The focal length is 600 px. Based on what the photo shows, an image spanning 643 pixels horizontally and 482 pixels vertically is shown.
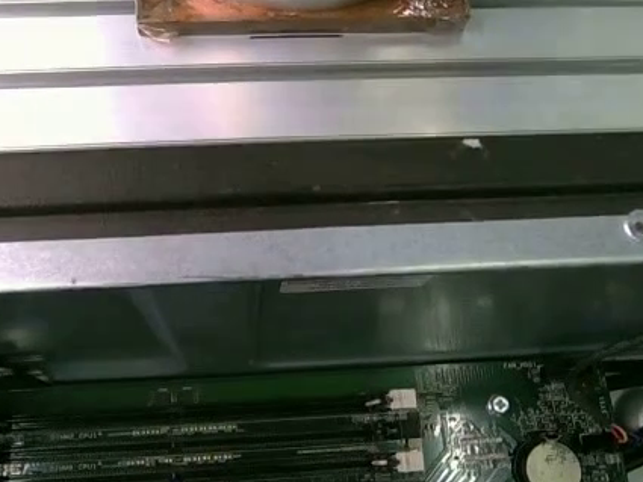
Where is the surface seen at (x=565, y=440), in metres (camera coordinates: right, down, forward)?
(0.089, 0.073, 0.222)

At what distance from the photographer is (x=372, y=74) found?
0.967 ft

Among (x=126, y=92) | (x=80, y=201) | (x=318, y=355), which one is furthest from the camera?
(x=126, y=92)

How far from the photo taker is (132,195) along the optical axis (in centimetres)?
7.5

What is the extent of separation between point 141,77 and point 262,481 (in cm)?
18.7

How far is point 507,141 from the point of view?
84 millimetres

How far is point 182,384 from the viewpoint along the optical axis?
0.691 feet

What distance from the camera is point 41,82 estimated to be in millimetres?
269

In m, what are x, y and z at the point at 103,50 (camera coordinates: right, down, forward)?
(-0.102, -0.089, 0.278)

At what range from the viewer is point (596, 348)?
220 mm

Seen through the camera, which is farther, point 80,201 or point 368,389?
point 368,389

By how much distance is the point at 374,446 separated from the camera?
0.683 ft

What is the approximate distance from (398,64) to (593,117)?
9.4cm

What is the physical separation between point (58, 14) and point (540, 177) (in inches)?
10.67

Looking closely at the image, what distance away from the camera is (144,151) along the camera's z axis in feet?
0.251

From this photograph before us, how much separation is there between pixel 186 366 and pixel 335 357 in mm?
51

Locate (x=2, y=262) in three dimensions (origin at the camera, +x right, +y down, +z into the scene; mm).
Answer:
(-39, 3, 71)

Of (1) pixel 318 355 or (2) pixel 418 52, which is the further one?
(2) pixel 418 52

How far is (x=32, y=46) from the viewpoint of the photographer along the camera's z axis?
0.901 feet

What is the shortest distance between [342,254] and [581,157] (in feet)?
0.117

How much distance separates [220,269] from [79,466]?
0.159 metres

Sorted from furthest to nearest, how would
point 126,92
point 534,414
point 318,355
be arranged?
1. point 126,92
2. point 534,414
3. point 318,355

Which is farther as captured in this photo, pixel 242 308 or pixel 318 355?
pixel 318 355
